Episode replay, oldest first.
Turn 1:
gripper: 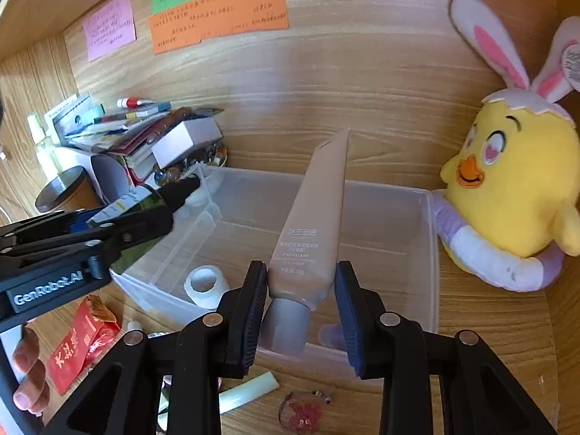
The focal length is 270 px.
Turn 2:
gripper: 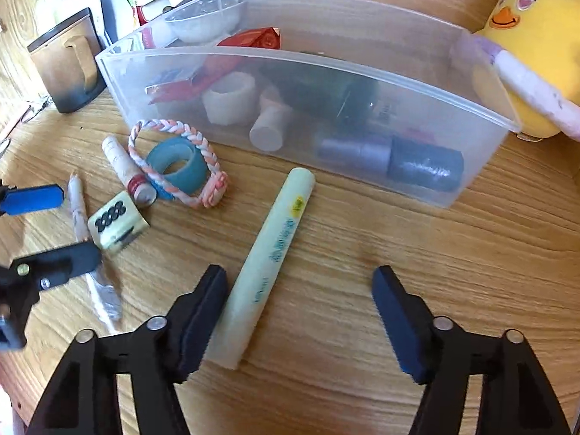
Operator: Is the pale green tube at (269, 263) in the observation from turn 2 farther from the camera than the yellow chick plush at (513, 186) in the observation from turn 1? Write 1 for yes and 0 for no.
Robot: 0
